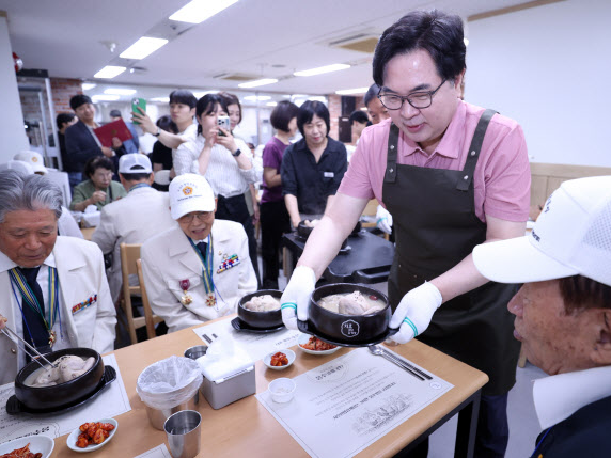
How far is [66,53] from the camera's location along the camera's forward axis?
21.0ft

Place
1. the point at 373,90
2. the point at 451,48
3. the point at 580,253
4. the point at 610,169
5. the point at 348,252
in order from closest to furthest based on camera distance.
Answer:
1. the point at 580,253
2. the point at 451,48
3. the point at 348,252
4. the point at 373,90
5. the point at 610,169

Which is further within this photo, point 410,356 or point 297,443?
point 410,356

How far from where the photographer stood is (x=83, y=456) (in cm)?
92

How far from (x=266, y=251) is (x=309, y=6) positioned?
9.71 ft

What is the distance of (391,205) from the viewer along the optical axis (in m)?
1.57

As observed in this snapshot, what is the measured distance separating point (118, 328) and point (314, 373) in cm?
222

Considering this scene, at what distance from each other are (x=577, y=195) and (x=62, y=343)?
189 centimetres

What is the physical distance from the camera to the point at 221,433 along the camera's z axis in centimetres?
100

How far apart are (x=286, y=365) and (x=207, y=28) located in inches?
206

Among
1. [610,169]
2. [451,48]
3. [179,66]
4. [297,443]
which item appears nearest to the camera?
[297,443]

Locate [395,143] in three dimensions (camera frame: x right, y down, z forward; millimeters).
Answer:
(373, -354, 1525)

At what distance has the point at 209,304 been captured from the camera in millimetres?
1969

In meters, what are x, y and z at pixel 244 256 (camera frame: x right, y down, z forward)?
(-0.38, 0.17, 2.23)

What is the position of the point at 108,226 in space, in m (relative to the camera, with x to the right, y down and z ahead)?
(-1.44, -0.02, 2.64)

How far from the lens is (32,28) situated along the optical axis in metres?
4.87

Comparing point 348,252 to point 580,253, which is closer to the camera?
point 580,253

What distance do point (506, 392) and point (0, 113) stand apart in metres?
5.78

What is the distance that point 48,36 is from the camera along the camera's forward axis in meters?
5.31

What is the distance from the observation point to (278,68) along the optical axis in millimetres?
8191

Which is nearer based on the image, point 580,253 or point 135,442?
point 580,253

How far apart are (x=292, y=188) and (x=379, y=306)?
234 centimetres

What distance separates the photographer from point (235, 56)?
6.89 meters
